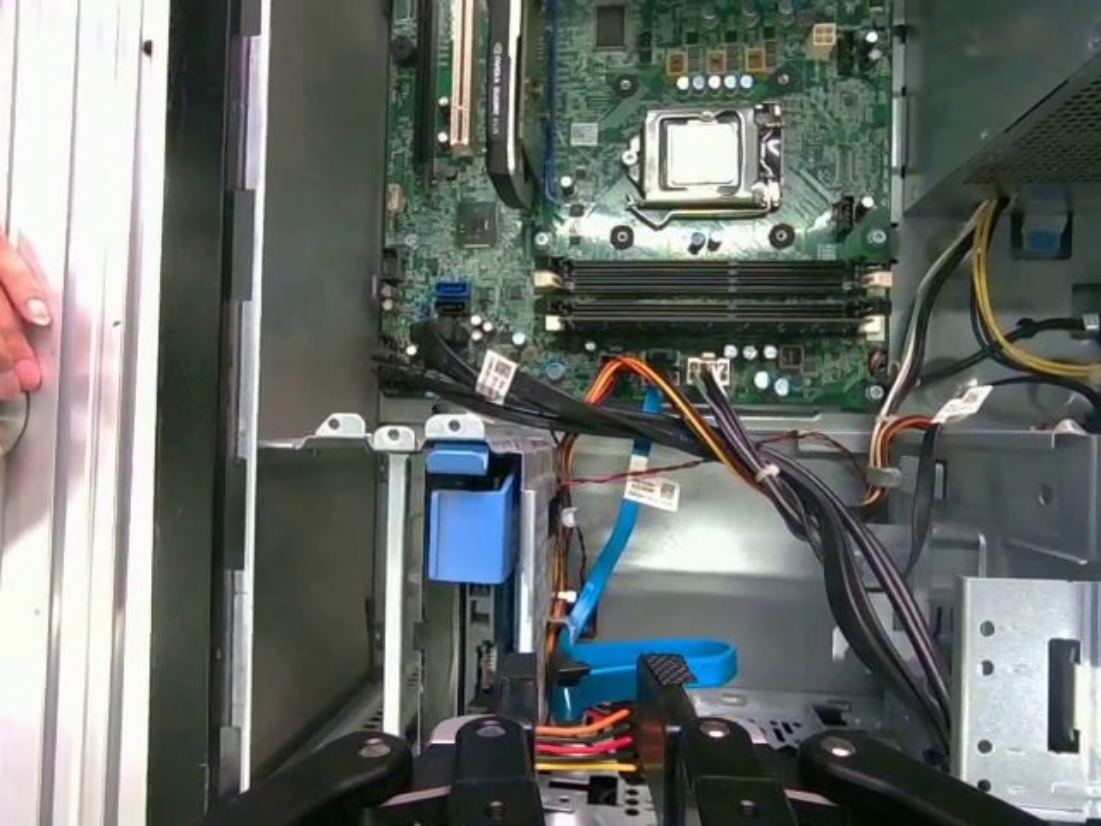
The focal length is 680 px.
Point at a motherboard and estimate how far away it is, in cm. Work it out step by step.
Position in the image: (647, 179)
Edge pixels: (388, 187), (890, 206)
Span in the image = sqrt((890 - 388)^2 + (206 - 187)^2) = 502 px
Actual span: about 24.6 cm
Distance = focal length * actual span / span in the image = 680 * 24.6 / 502 = 33.3 cm
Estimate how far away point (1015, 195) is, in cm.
29.6
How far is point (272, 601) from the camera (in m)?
0.237
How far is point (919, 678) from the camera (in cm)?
21.3
